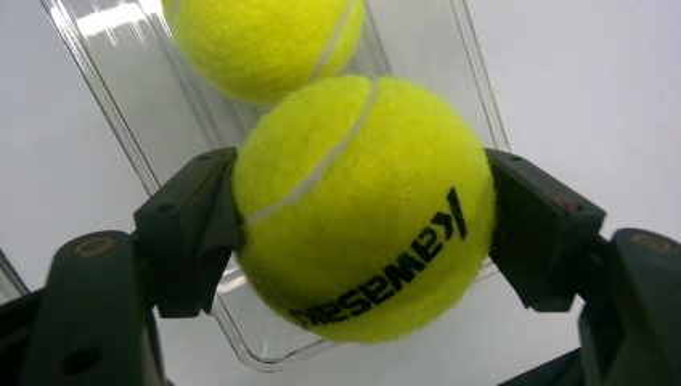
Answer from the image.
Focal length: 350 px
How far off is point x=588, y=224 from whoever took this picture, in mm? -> About 64 mm
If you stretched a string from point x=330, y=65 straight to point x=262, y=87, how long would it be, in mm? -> About 23 mm
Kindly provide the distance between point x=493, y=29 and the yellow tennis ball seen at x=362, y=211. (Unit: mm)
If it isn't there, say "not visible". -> About 156 mm
